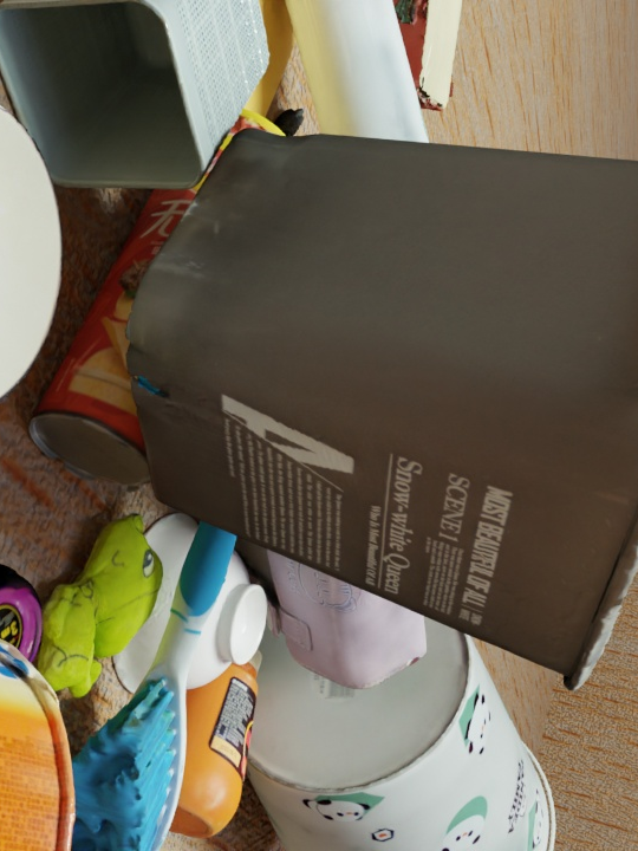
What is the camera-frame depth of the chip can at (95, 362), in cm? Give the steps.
Opposite edges: (246, 109), (89, 479)
Actual span across the line of sight ≈ 21.5 cm
Span in pixels = √((246 − 89)² + (479 − 109)²) = 402 px
Focal length ≈ 1080 px
Distance = focal length × actual span / span in pixels = 1080 × 21.5 / 402 = 57.8 cm
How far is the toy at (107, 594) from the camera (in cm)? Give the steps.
Opposite edges: (148, 545), (43, 677)
Actual span across the line of sight ≈ 9.3 cm
Span in pixels = √((148 − 43)² + (677 − 545)²) = 169 px
Distance = focal length × actual span / span in pixels = 1080 × 9.3 / 169 = 59.4 cm
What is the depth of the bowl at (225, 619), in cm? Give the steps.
Opposite edges: (187, 516), (187, 690)
Actual span across the line of sight ≈ 10.9 cm
Span in pixels = 690 − 516 = 174 px
Distance = focal length × actual span / span in pixels = 1080 × 10.9 / 174 = 67.7 cm
